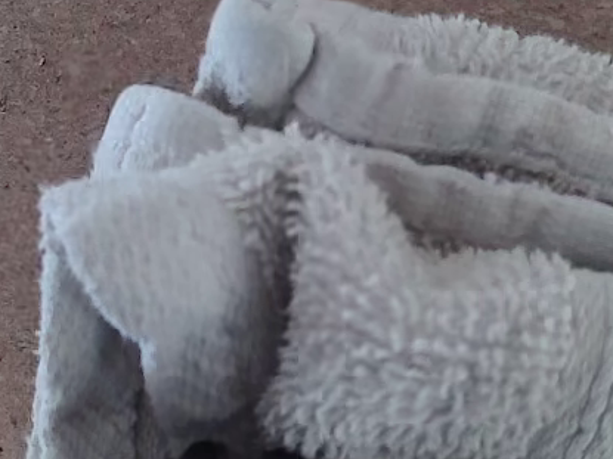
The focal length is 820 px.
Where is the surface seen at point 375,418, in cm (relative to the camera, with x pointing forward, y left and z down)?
(8.5, -0.8, 2.0)

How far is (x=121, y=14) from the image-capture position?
0.128 metres

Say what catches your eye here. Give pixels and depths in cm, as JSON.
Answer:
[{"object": "towel", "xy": [429, 347], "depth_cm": 8.3}]

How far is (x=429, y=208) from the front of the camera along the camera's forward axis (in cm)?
9.8

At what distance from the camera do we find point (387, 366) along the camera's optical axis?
0.275 feet

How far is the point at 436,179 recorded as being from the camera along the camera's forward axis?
0.098 m

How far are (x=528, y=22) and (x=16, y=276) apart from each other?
9.4 cm

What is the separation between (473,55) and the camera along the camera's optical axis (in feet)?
0.326

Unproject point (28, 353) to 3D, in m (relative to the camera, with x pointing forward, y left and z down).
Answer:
(0.133, 0.048, 0.021)

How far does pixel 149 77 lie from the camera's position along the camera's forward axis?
12.6cm

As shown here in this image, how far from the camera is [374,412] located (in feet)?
0.279

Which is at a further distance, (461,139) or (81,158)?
(81,158)

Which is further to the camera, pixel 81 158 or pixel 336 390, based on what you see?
pixel 81 158

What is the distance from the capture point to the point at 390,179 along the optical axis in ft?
0.322

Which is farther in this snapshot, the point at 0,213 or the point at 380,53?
the point at 0,213

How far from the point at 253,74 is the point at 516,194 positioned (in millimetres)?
36
